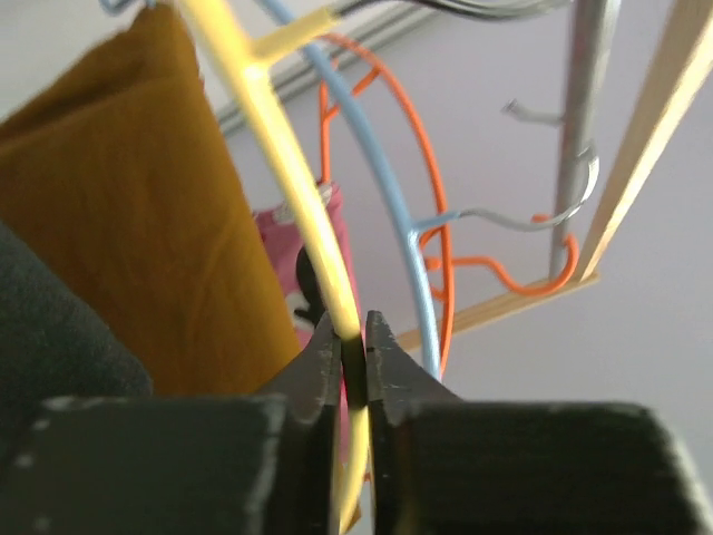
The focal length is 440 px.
Input: How far off is the point at <609, 271> from whoever took this picture in cm?
Output: 52.8 centimeters
Input: Which is the more distant of the point at <516, 31> and the point at <60, 129>?
Output: the point at <516, 31>
Input: Give the depth of the point at <480, 52> relative to the camera. Measure in cm.
Output: 56.9 centimeters
Input: How far from the camera would you say the point at <523, 251> is in cm?
Output: 55.3 centimeters
Input: How far does the point at <506, 249> lie from the point of view of this shot in cm?
Output: 56.0 centimeters
Input: How far from the camera would you say the point at <696, 219> is in cm?
Output: 50.4 centimeters
